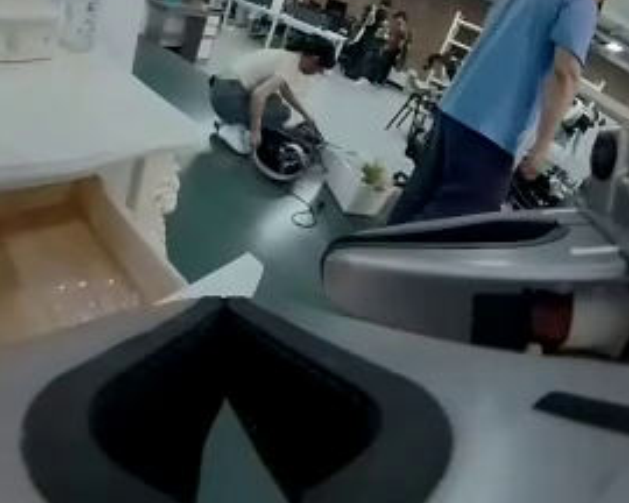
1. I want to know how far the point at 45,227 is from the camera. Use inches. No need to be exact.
about 15 inches
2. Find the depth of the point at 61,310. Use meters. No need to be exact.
about 0.34 meters
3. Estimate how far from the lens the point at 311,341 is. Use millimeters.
about 93 millimeters
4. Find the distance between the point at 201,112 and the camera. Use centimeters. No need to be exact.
about 224 centimeters
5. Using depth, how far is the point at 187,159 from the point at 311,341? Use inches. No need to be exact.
about 74 inches
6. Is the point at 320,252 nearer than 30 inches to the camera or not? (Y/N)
N
